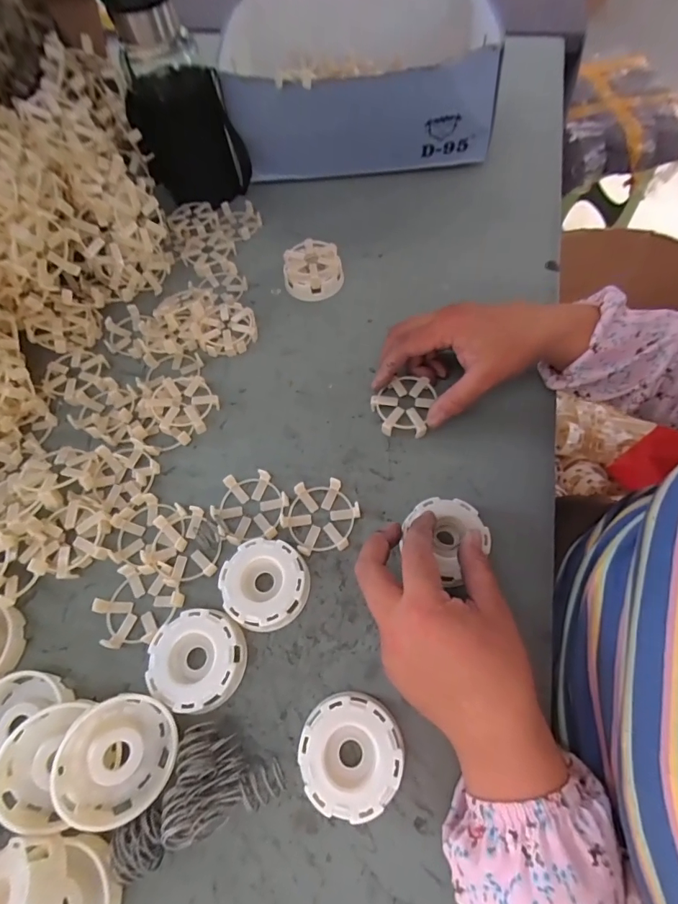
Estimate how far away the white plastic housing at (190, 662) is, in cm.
30.1
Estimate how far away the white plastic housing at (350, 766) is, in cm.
27.1
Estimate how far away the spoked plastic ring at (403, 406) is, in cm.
38.8
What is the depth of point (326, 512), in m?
0.344
